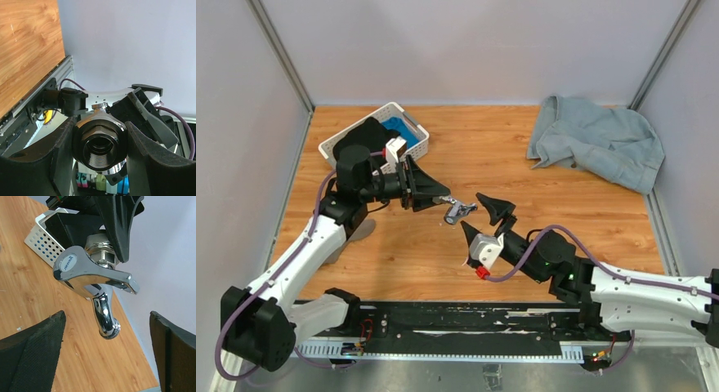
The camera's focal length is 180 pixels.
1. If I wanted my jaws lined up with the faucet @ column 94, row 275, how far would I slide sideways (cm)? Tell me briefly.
Just about 0.7 centimeters to the left.
